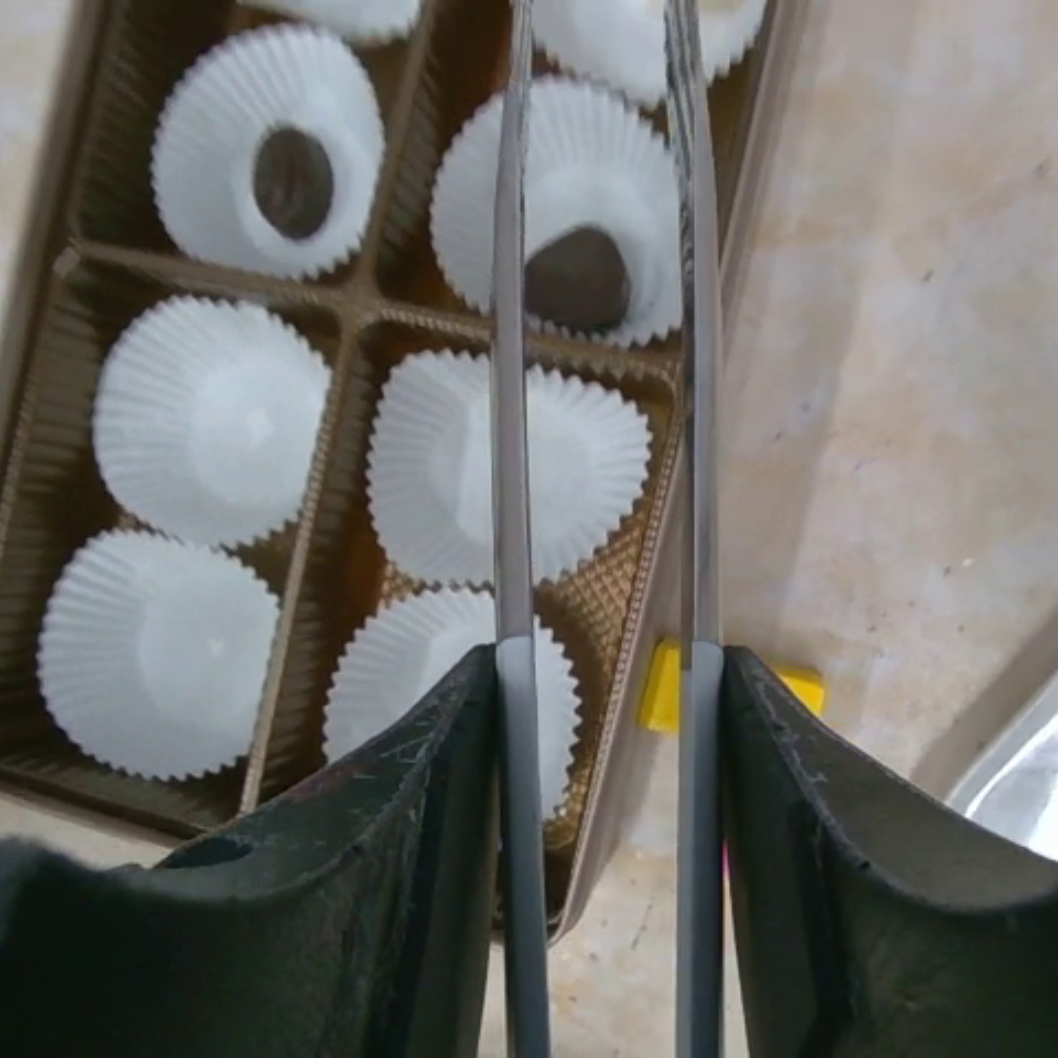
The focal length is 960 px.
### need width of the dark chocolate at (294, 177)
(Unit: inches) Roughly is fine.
Approximately 1 in.

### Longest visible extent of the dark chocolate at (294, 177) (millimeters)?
Looks like 36 mm.

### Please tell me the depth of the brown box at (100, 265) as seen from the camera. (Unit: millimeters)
Maybe 283 mm.

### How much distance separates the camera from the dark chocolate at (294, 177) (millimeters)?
Looks like 307 mm.

